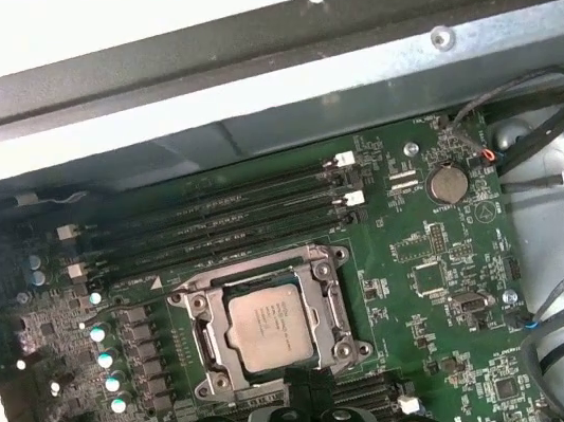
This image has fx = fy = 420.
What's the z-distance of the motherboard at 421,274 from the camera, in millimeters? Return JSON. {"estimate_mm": 237}
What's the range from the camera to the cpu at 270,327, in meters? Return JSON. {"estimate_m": 0.228}
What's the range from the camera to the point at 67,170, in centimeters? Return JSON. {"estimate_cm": 16.9}
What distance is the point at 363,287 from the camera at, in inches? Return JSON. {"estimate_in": 9.3}
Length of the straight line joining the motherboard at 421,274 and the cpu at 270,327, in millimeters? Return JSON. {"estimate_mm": 91}
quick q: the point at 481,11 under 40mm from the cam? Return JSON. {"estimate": false}
